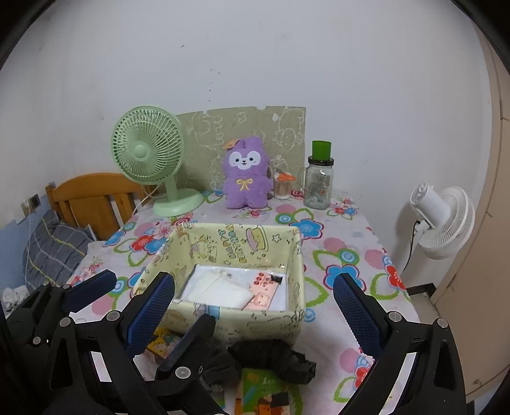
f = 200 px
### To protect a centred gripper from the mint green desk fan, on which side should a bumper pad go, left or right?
left

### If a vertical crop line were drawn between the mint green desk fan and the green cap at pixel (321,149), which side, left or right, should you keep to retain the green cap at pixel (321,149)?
right

